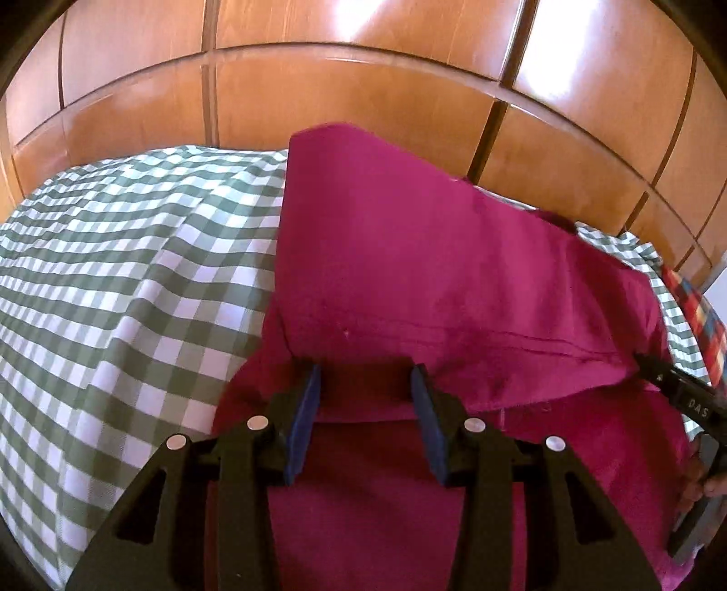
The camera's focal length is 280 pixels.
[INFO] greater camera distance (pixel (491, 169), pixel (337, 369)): Pixel (491, 169).
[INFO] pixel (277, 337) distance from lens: 12.0 centimetres.
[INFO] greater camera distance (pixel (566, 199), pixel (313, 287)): Pixel (566, 199).
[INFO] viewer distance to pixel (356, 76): 25.4 centimetres.
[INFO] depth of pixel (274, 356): 11.7 centimetres.
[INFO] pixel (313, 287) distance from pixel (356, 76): 30.4 centimetres.
